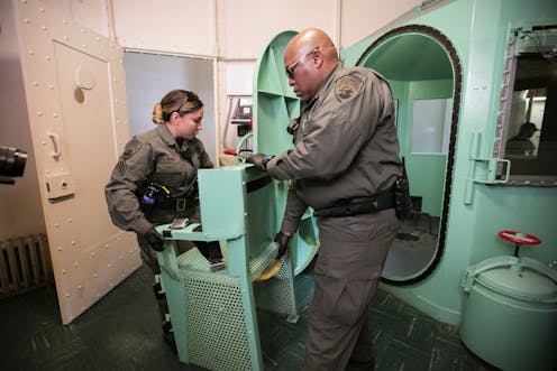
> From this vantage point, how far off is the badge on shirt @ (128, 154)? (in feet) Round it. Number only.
6
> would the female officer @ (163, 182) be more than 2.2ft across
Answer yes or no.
No.
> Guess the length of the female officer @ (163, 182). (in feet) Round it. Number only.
5
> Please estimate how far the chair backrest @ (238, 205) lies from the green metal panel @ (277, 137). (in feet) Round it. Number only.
3
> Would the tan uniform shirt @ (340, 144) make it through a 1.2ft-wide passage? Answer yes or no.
No.
